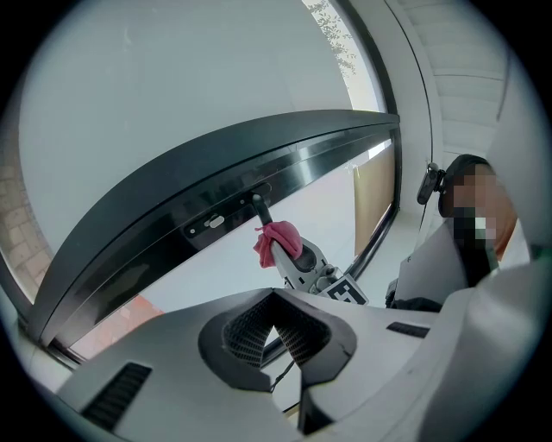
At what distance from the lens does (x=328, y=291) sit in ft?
0.617

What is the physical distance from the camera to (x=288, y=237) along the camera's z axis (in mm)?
249

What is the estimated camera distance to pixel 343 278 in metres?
0.204

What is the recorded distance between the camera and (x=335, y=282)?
7.84 inches

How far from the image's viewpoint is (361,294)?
0.589 ft

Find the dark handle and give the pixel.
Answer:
(259, 210)

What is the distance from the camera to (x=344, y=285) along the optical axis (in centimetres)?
19.4

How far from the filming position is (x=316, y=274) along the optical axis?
9.12 inches
